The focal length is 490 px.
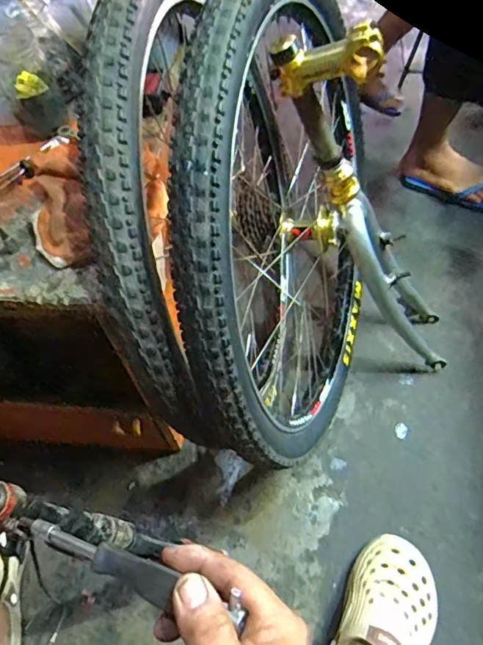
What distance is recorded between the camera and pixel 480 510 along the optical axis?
0.807m

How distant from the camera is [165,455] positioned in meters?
0.873

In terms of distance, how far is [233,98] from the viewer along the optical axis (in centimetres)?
41.9

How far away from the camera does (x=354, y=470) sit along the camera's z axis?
0.852m

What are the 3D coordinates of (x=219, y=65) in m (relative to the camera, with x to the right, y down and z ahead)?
(-0.019, -0.215, 0.412)

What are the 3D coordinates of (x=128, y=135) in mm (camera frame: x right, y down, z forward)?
(-98, -163, 430)

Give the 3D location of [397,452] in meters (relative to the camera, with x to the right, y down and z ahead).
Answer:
(0.274, 0.229, 0.865)

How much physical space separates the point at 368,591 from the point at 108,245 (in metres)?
0.594

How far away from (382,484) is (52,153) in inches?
27.87

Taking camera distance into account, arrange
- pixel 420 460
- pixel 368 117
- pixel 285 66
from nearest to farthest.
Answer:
pixel 285 66 → pixel 420 460 → pixel 368 117

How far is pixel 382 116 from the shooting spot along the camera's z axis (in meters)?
1.358

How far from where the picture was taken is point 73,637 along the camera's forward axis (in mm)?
743

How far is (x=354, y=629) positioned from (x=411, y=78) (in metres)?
1.347

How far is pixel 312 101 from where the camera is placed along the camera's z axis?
58.9 centimetres

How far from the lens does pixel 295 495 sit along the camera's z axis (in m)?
0.831

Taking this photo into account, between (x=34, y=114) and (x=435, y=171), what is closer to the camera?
(x=34, y=114)

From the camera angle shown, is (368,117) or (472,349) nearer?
(472,349)

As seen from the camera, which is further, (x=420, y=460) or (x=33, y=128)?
(x=420, y=460)

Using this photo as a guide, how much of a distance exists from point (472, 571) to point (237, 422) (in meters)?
0.531

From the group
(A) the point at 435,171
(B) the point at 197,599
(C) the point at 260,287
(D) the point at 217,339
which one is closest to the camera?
(B) the point at 197,599

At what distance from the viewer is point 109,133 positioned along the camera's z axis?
0.423 metres

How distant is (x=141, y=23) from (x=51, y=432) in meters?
0.600

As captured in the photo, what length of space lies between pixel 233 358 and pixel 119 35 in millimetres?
306
